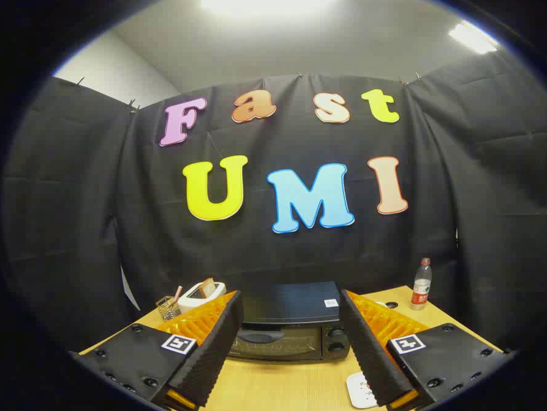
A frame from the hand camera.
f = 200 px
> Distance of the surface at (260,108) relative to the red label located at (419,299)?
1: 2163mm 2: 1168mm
2
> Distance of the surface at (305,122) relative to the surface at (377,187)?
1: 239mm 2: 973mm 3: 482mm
3
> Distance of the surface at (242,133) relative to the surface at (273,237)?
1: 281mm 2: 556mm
2
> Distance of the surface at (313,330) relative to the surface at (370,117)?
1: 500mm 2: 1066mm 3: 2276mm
2
